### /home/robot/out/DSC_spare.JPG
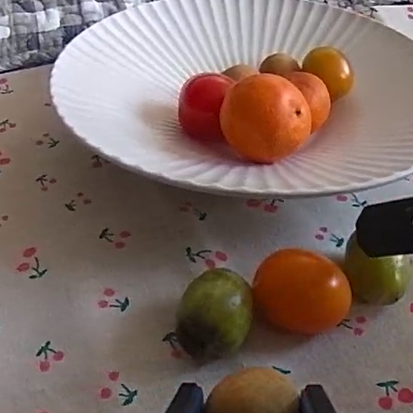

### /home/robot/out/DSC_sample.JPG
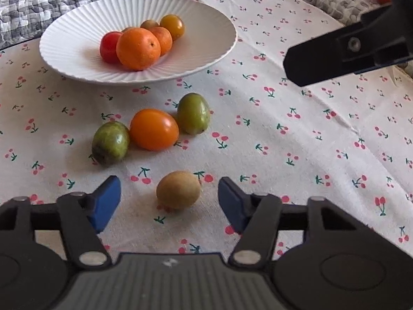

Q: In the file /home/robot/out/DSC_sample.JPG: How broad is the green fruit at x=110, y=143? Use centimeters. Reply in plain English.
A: The green fruit at x=110, y=143: about 2.8 centimetres.
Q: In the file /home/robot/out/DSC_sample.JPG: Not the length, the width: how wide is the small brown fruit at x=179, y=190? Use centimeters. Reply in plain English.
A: Just about 2.8 centimetres.
